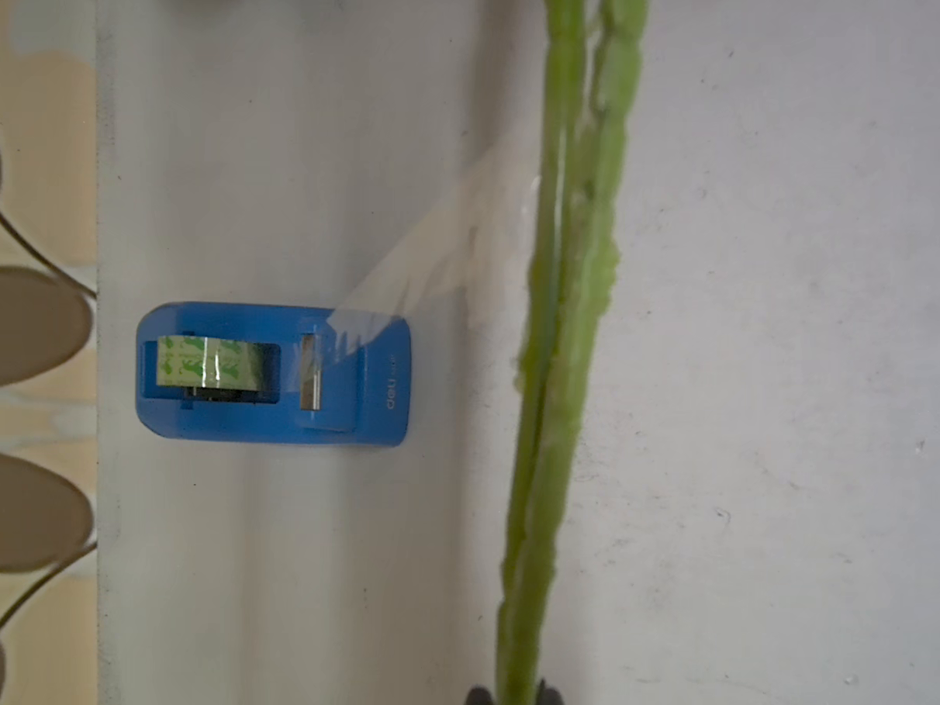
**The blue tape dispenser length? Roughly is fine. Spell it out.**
twelve centimetres

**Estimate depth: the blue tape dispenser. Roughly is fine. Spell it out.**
twenty centimetres

